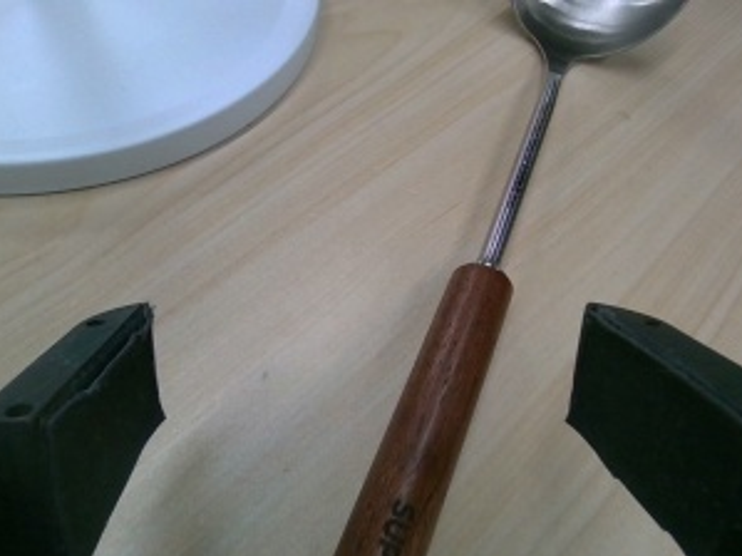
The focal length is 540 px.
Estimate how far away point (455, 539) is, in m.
0.126
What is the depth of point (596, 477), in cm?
13.7
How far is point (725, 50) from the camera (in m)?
0.239
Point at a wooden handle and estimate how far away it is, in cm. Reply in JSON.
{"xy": [383, 544], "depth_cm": 11.1}
